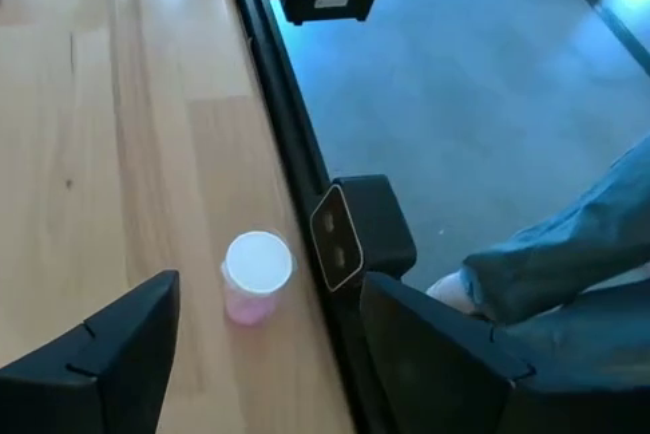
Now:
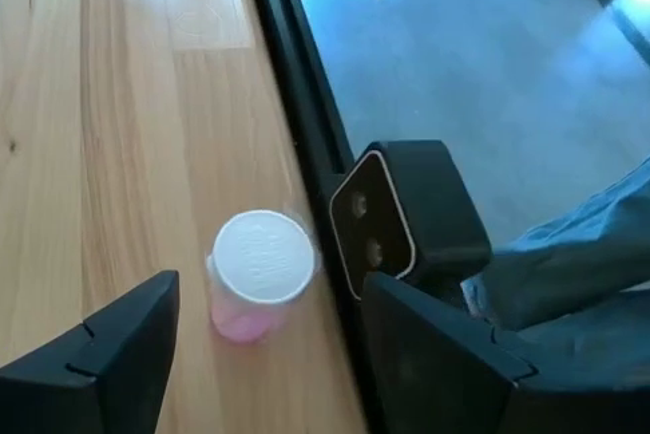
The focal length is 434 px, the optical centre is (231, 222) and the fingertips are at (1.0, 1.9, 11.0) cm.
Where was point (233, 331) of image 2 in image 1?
[240, 316]
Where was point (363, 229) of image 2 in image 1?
[332, 240]
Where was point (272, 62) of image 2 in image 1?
[267, 106]
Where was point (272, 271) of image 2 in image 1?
[265, 271]
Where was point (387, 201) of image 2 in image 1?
[345, 221]
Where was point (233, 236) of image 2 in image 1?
[238, 250]
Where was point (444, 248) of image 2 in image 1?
[382, 254]
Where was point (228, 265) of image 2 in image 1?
[235, 270]
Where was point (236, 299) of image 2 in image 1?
[241, 292]
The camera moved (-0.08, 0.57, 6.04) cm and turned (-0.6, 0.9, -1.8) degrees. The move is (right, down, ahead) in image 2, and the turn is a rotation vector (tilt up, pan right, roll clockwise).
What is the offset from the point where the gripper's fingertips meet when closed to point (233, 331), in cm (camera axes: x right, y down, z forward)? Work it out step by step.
Match in image 1: (240, 316)
Lens distortion: small
With the camera's turn undone = (240, 316) rotated by (0.6, -0.9, 1.8) degrees = (230, 311)
Shift in y = 311 - 331 = -20 px
Pixels from centre = 311 - 222 = 89 px
Depth = (focal length * move down - pixels from centre * move ahead) / shift = (434 * 0.57 - 89 * 6.04) / (-20) = (247.38 - 537.56) / (-20) = -290.18 / (-20) = 14.5 cm
Right of the camera = (x - centre x) * depth / focal length = (233 - 231) * 14.5 / 434 = 0.1 cm
Down from the camera = (y - centre y) * depth / focal length = (331 - 222) * 14.5 / 434 = 3.6 cm
From the fingertips = (right, down, depth) - fingertips = (0.1, 3.6, 14.5) - (1.0, 1.9, 11.0) = (-0.9, 1.7, 3.5) cm
Between the fingers? no
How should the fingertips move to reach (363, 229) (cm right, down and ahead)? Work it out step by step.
Match in image 1: (332, 240)
Lens distortion: small
With the camera's turn undone = (332, 240) rotated by (0.6, -0.9, 1.8) degrees = (324, 238)
Shift in x = 324 - 363 = -39 px
Pixels from centre = 324 - 231 = 93 px
Depth = (focal length * move right - pixels from centre * move ahead) / shift = (434 * (-0.08) - 93 * 6.04) / (-39) = (-34.72 - 561.72) / (-39) = -596.44 / (-39) = 15.3 cm
Right of the camera = (x - centre x) * depth / focal length = (363 - 231) * 15.3 / 434 = 4.7 cm
Down from the camera = (y - centre y) * depth / focal length = (229 - 222) * 15.3 / 434 = 0.2 cm
From the fingertips = (right, down, depth) - fingertips = (4.7, 0.2, 15.3) - (1.0, 1.9, 11.0) = (3.7, -1.7, 4.3) cm
Between the fingers? no
